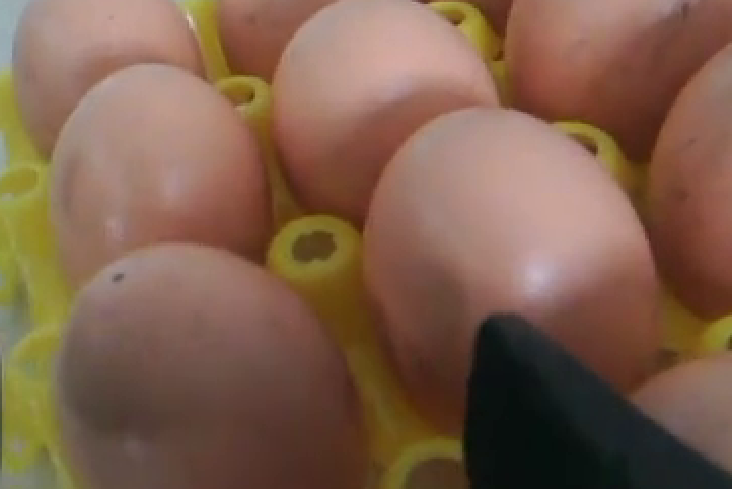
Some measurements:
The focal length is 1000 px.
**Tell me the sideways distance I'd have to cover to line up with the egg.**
0.4cm left

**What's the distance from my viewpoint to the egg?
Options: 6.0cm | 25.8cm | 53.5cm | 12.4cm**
12.4cm

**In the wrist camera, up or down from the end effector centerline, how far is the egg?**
0.6cm down

